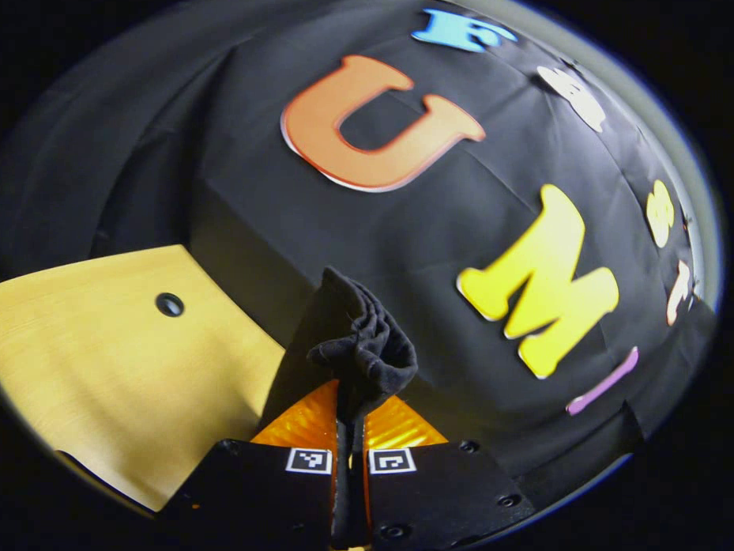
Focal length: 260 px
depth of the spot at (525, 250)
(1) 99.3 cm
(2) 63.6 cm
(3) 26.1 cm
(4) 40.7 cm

(4)

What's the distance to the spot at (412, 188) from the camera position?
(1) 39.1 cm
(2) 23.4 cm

(1)

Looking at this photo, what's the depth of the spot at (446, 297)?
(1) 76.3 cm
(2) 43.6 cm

(2)

